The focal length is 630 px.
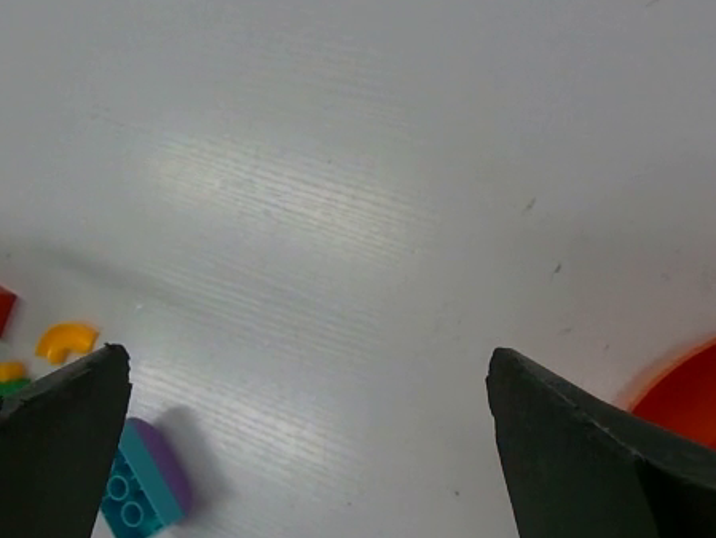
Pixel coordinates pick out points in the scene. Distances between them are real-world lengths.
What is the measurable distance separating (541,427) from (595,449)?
23 mm

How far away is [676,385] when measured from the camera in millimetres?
247

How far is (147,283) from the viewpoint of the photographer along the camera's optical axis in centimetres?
37.5

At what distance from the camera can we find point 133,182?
0.38 metres

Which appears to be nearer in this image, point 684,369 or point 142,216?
point 684,369

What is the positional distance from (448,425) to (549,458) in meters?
0.22

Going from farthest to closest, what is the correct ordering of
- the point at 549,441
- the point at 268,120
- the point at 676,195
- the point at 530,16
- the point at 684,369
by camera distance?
the point at 268,120 > the point at 530,16 > the point at 676,195 > the point at 684,369 > the point at 549,441

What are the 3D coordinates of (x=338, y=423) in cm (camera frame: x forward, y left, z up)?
(33.9, 1.1, -8.4)

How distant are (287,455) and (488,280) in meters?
0.15

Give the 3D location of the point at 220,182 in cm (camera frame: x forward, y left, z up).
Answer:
(36.8, 8.1, 5.1)

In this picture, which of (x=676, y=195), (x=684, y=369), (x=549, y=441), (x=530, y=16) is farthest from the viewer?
(x=530, y=16)

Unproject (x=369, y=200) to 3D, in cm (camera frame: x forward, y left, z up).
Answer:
(34.4, -0.6, 3.7)

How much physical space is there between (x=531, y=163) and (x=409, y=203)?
0.214 feet

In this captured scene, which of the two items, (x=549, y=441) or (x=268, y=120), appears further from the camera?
(x=268, y=120)

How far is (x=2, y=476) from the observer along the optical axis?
0.09 metres

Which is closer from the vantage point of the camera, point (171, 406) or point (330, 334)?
point (330, 334)

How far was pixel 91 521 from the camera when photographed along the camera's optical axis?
0.406 ft

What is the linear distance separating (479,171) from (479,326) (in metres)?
0.08

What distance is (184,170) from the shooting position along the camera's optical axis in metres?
0.37

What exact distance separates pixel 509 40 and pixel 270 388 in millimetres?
226

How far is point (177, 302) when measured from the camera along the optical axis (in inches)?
14.53

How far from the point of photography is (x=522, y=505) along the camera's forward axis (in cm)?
12.5

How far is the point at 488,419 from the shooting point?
0.32 meters
